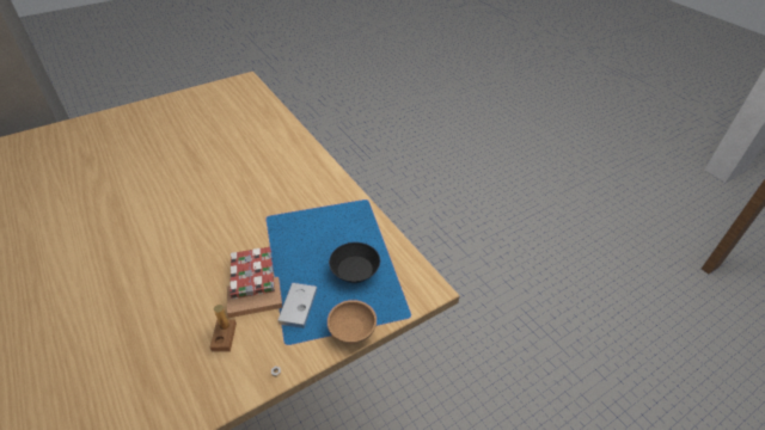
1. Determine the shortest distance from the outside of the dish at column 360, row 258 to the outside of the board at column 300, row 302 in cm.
4.5 centimetres
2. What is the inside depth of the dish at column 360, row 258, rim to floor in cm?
2.8 centimetres
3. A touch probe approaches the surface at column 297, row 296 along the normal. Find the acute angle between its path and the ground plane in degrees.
84 deg
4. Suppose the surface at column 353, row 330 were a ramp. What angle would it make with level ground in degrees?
2 deg
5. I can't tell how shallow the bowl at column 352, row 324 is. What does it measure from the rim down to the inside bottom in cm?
2.5 centimetres
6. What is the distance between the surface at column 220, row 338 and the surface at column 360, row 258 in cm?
33.6 centimetres
